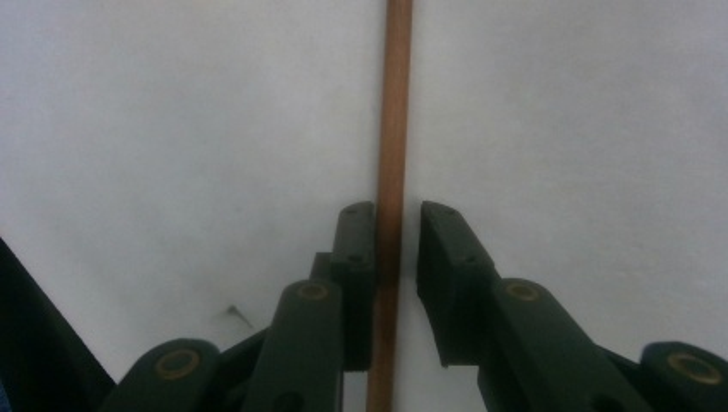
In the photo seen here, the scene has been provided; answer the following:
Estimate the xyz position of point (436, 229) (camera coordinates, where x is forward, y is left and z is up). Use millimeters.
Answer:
(82, -16, -5)

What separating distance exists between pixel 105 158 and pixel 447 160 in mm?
102

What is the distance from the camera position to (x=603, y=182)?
11.1cm

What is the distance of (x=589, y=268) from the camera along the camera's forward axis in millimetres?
114

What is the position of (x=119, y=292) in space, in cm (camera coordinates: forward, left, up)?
(11.6, 7.6, -2.7)

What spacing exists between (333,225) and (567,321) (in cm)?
6.9

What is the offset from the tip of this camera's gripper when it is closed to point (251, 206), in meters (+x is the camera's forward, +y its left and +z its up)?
(0.000, 0.043, 0.006)

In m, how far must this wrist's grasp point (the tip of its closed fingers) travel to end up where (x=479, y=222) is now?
0.026

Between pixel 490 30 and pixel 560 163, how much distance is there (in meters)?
0.044

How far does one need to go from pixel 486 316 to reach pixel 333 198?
2.29 inches

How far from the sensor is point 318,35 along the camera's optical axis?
0.107 meters

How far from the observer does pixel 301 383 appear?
47 millimetres

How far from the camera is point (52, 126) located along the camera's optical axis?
11.0 centimetres

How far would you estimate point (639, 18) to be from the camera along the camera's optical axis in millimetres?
106

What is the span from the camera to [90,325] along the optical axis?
117 millimetres

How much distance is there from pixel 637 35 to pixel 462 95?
53mm

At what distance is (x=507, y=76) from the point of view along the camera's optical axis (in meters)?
0.108

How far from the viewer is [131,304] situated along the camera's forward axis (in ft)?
0.382

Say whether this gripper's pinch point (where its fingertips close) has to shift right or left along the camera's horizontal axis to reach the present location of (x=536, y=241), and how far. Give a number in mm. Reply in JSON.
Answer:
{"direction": "right", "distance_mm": 44}

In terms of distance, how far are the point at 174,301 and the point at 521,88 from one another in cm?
12.3

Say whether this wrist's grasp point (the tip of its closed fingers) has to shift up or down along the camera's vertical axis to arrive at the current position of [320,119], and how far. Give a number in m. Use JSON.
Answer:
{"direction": "up", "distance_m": 0.032}

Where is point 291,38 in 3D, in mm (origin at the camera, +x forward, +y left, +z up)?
(107, 21, 48)
